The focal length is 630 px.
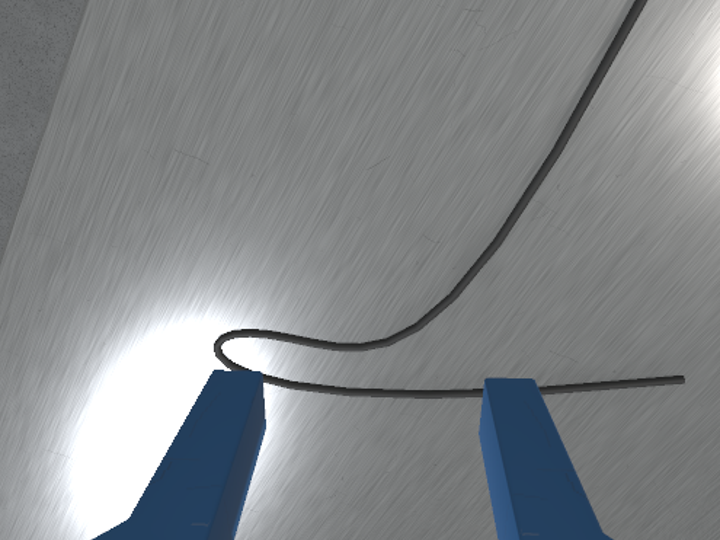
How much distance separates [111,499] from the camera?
314 mm

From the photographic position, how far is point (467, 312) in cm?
25.2

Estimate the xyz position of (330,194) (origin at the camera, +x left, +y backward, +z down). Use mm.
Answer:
(11, -234, -28)

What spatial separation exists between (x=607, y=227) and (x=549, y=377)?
0.07 meters

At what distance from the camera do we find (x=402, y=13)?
0.670 ft

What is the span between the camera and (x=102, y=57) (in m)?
0.22

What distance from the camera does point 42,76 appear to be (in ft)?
3.40

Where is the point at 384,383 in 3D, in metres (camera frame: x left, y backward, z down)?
(-0.011, -0.271, 0.049)

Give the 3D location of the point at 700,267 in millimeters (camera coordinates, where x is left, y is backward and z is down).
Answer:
(-130, -235, -1)

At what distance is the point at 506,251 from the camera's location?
23.9 cm

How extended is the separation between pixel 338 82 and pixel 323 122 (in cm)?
1.5

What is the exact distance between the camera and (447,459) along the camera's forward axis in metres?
0.29

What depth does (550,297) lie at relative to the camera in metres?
0.25

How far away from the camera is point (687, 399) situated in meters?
0.26
